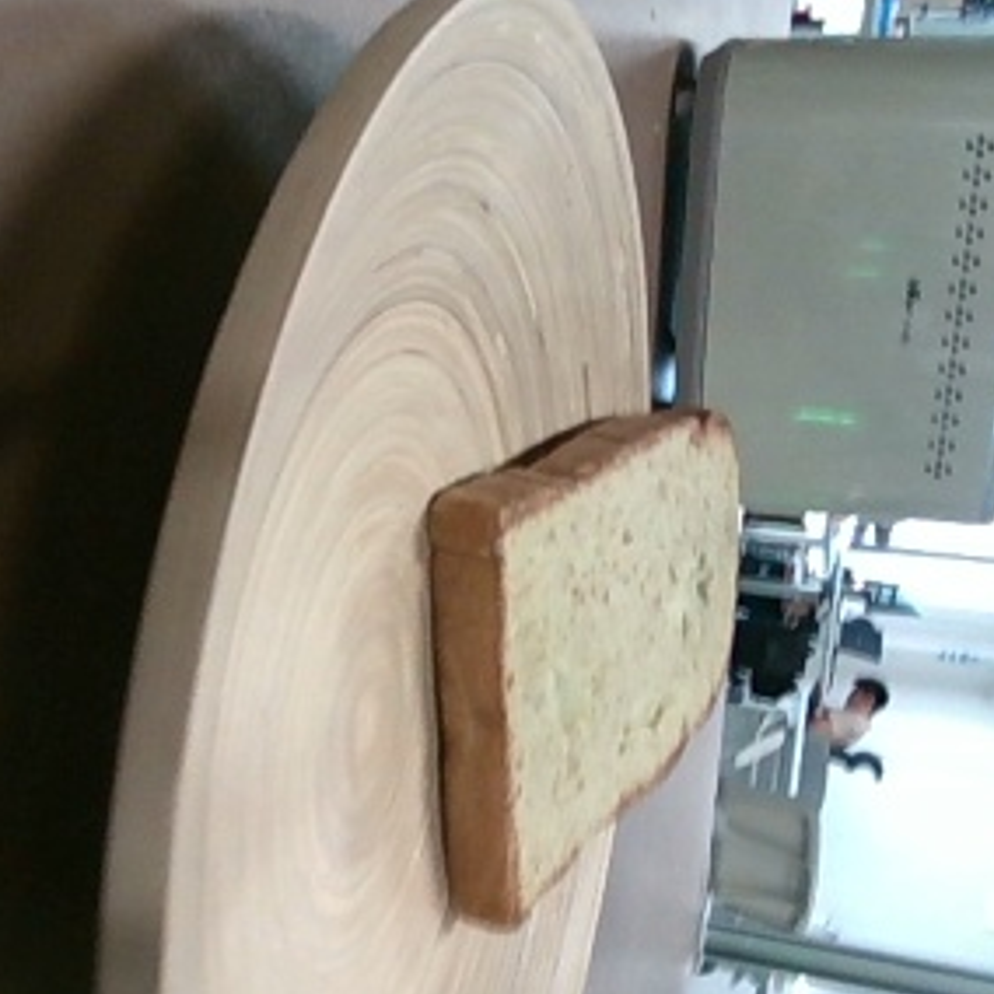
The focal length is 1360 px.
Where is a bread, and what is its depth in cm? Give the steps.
Position in the image: (582, 558)
Edge pixels: (579, 433), (597, 838)
Size in the image = sqrt((597 - 579)**2 + (838 - 433)**2) = 405 px
True size ~ 9.7 cm
Distance = focal length * true size / size in the image = 1360 * 9.7 / 405 = 32.6 cm
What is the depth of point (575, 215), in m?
0.314
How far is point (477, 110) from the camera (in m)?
0.241
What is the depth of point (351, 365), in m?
0.221
